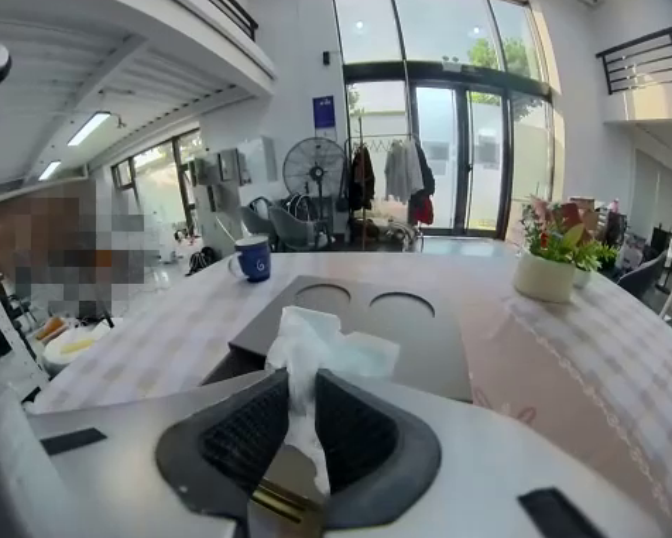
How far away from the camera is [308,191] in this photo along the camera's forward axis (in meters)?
3.08

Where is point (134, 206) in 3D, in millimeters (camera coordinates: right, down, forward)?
(-5012, -1613, 3891)

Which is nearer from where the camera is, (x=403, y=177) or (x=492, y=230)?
(x=403, y=177)

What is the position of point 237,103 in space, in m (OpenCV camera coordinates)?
(-1.500, -2.703, 2.719)

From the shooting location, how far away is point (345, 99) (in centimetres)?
264.2

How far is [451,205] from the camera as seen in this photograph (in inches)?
130.76

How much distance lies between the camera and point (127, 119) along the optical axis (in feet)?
7.29

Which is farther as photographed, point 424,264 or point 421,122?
point 421,122

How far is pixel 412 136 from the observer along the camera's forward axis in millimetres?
2917

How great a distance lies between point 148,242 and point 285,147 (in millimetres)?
3394

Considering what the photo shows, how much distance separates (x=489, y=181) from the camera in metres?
3.08

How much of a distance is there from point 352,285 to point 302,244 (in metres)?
1.49

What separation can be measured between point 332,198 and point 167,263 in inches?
139.56

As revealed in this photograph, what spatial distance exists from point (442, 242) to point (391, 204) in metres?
1.00

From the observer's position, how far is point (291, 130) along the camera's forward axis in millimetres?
2853

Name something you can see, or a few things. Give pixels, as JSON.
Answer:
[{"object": "crumpled tissue", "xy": [324, 349]}]

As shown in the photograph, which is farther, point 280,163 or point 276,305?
point 280,163

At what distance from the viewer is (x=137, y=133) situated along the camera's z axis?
2.88m
